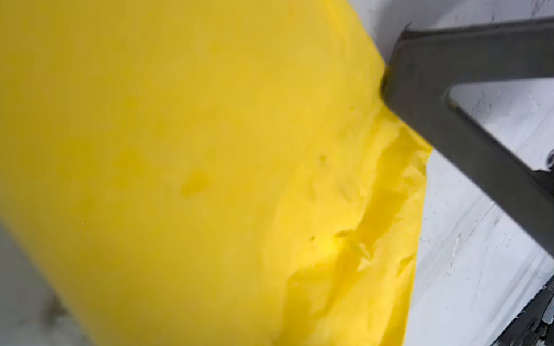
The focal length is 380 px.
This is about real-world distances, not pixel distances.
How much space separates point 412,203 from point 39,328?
3.66 inches

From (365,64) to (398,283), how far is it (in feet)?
0.203

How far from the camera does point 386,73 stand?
0.330 feet

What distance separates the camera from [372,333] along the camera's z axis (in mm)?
109

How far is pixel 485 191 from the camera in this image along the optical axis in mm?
94

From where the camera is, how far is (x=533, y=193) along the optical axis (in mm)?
88

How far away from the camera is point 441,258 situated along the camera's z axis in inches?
6.37

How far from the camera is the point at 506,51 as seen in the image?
0.083 m

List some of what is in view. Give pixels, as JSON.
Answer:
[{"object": "napkin", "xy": [170, 155]}]

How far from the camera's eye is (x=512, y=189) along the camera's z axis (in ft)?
0.296

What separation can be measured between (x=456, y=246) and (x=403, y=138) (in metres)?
0.085

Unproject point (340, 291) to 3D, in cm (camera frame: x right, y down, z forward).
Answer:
(1.8, 3.1, 10.2)

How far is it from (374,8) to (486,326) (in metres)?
0.234

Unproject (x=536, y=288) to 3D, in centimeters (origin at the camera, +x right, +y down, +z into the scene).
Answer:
(23.0, 9.4, 29.4)

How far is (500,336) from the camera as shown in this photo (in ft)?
0.930
